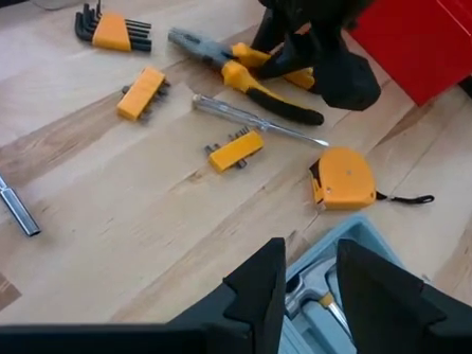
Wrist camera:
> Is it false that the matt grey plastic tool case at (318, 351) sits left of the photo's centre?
Yes
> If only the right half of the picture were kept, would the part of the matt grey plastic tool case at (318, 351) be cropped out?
No
